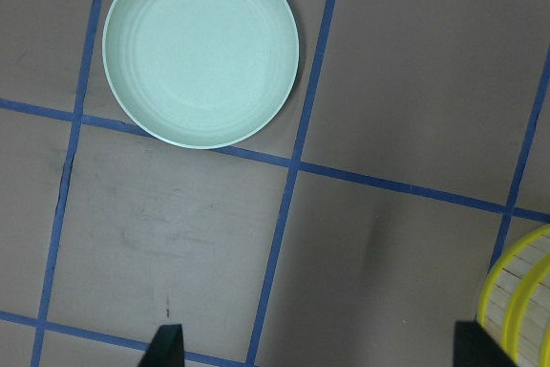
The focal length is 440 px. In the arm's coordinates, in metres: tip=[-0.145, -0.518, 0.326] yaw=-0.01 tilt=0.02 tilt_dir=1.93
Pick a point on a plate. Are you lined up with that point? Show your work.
Plate: pixel (200, 48)
Where the gripper would land: (295, 201)
Error right in the picture ≈ -0.101 m
Error up in the picture ≈ 0.167 m
Picture right, in the arm's axes = (cos(yaw), sin(yaw)) = (cos(-0.01), sin(-0.01)) = (1.000, -0.010)
Picture up, in the arm's axes = (-sin(yaw), cos(yaw)) = (0.010, 1.000)
Move = error right · picture right + error up · picture up = -0.101 · (1.000, -0.010) + 0.167 · (0.010, 1.000) = (-0.099, 0.168) m
Goal = tip + move = (-0.145, -0.518) + (-0.099, 0.168) = (-0.244, -0.350) m
Distance to move = √((-0.099)² + 0.168²) = 0.195 m
Lined up (within 0.02 m)? 0.195 ≥ 0.02, so no
